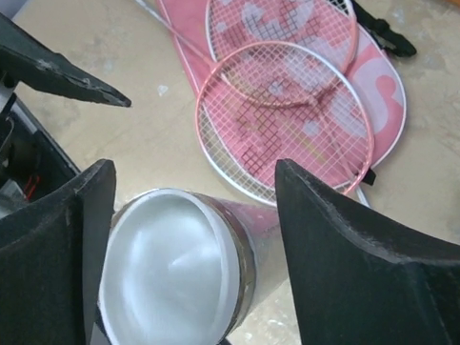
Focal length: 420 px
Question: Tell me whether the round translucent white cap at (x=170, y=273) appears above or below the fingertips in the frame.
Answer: below

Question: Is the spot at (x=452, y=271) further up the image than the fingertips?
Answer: no

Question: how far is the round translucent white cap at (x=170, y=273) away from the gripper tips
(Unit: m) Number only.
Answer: 0.049

